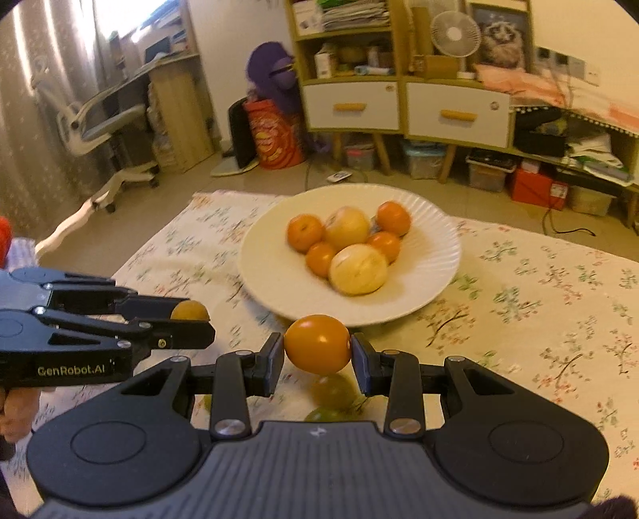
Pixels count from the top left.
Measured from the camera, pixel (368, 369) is 101 mm away.
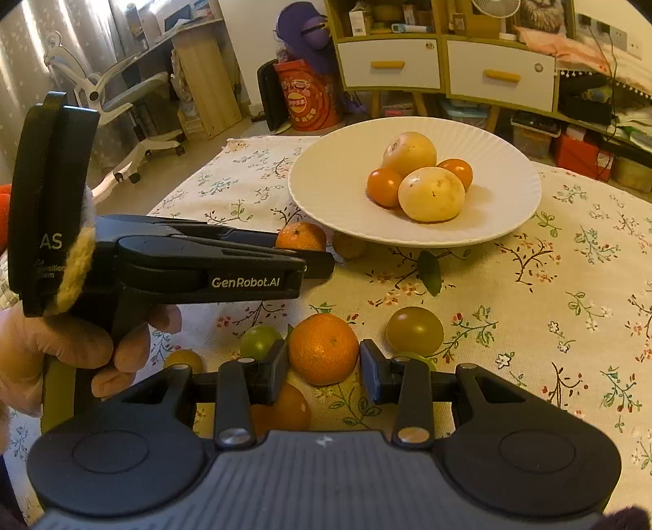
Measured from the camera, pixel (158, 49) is 1165 mm away.
